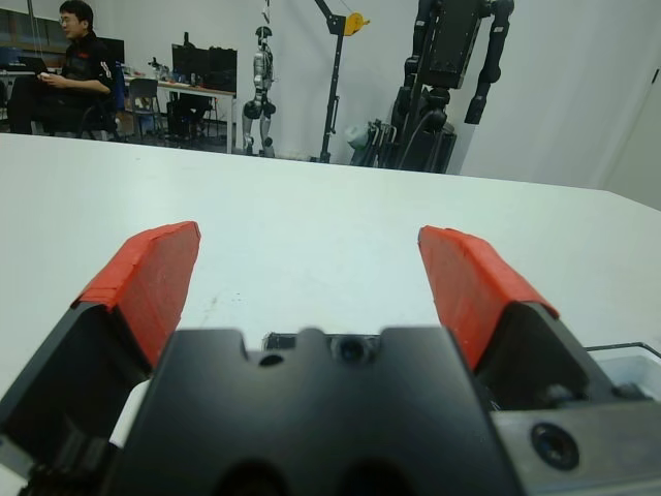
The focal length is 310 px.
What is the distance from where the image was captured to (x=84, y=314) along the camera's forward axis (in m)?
0.070

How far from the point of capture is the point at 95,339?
2.87 inches

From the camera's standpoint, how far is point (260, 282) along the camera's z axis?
290mm

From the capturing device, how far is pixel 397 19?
2621mm

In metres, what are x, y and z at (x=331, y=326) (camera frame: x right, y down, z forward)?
(0.016, 0.051, 0.240)

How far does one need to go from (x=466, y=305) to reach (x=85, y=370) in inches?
3.99

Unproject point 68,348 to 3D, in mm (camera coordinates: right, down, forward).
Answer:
(-51, 19, 65)

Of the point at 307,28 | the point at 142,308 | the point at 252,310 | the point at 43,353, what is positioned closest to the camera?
the point at 43,353

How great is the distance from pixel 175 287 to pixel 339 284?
8.12 inches

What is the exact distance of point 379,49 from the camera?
272.3cm

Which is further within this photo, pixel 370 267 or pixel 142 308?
pixel 370 267

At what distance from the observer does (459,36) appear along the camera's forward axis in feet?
5.203

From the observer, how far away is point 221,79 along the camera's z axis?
3087 mm

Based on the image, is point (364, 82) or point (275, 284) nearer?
point (275, 284)

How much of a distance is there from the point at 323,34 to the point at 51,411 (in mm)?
3326

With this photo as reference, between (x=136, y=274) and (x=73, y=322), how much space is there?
0.020m

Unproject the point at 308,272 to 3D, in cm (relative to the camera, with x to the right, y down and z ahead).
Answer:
(-0.3, 1.2, 31.5)

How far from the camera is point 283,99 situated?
116.31 inches

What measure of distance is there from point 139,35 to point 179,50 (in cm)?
44.6

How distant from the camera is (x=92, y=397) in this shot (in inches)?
2.79

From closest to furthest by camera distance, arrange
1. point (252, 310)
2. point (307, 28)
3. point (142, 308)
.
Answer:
point (142, 308) → point (252, 310) → point (307, 28)

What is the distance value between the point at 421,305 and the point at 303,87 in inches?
122.22
